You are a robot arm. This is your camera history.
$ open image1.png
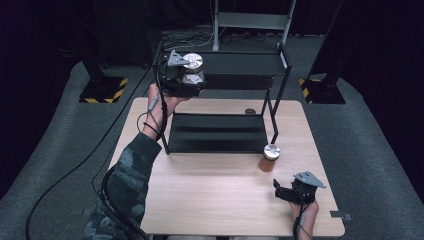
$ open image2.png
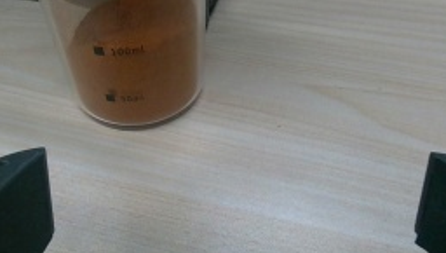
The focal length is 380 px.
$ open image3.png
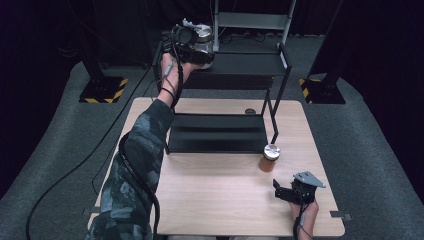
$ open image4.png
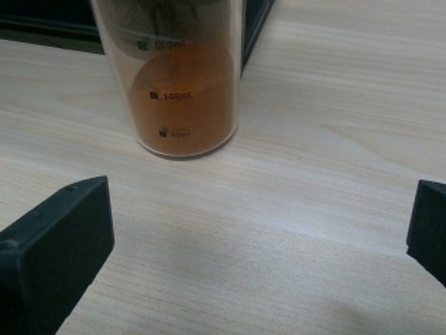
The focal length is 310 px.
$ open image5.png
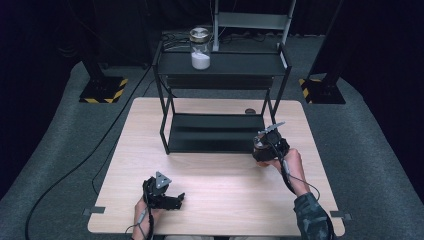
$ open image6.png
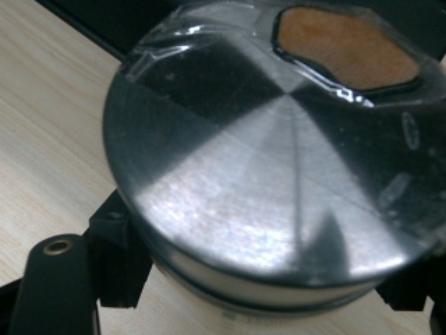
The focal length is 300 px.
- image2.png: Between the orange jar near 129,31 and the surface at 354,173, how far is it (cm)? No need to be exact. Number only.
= 13
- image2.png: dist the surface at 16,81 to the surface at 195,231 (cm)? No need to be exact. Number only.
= 15
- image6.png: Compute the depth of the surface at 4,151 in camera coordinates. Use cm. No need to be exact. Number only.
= 27
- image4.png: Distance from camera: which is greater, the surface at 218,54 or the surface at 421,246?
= surface at 218,54
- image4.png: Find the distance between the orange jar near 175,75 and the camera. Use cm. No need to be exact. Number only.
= 17
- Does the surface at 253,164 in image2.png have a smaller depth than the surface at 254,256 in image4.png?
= no
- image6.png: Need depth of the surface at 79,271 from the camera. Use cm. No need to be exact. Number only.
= 6
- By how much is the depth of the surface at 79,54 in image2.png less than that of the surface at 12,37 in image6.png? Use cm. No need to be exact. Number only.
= 12
